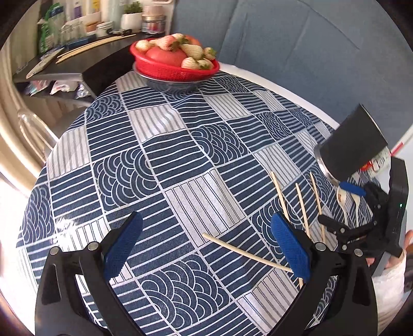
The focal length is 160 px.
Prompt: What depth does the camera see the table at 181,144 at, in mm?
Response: Roughly 214mm

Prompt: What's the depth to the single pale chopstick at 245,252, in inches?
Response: Roughly 5.9in

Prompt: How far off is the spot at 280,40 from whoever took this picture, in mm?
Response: Roughly 309mm

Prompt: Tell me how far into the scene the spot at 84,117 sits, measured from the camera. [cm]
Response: Roughly 19.8cm

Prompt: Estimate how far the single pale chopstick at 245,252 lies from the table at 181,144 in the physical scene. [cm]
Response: Roughly 15.8cm

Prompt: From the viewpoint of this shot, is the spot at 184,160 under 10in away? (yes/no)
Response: Yes

